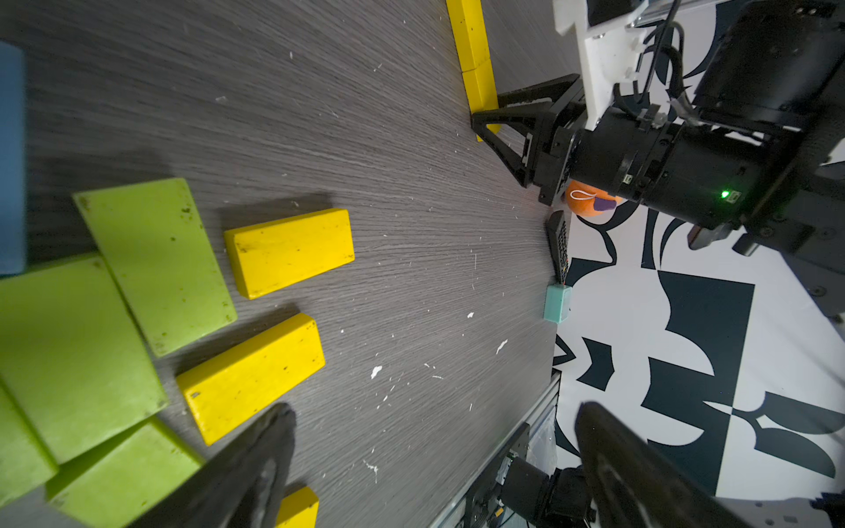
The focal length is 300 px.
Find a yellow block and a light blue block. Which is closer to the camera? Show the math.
Yellow block: at (242, 380), depth ≈ 13.8 cm
Light blue block: at (559, 292), depth ≈ 53.6 cm
Comparison: 13.8 < 53.6
Closer: yellow block
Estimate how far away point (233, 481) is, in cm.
7.0
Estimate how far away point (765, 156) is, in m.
0.180
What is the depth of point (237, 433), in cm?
15.4
